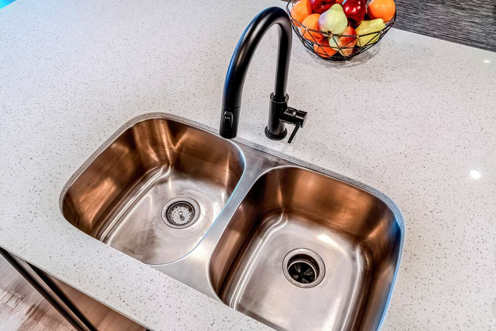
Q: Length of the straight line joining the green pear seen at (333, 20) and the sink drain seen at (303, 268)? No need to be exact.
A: 0.7 m.
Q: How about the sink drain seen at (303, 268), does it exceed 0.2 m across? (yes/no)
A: No.
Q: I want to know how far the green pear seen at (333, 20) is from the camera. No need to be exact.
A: 1.3 m.
